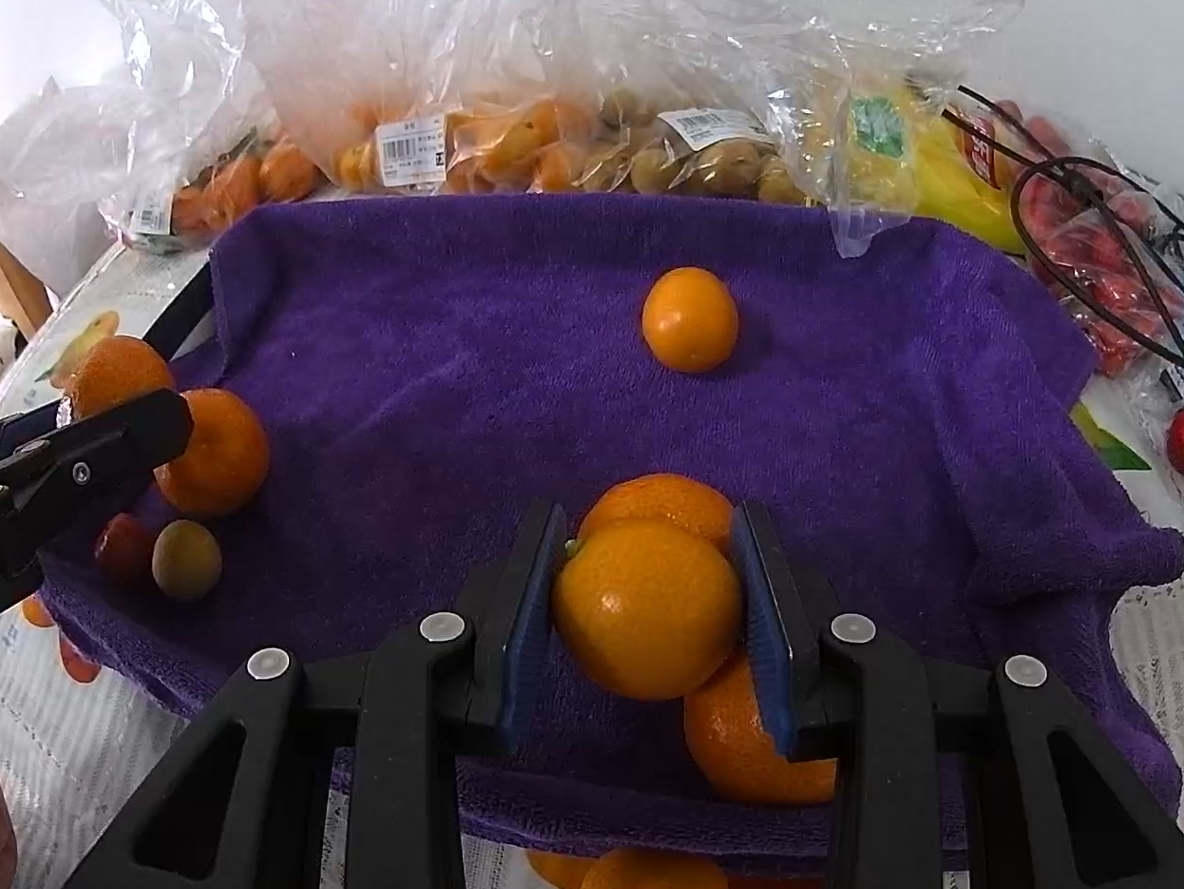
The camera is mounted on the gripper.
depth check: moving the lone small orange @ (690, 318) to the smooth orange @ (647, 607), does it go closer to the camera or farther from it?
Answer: closer
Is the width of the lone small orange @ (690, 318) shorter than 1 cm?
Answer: No
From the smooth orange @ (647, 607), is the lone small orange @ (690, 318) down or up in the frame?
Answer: up
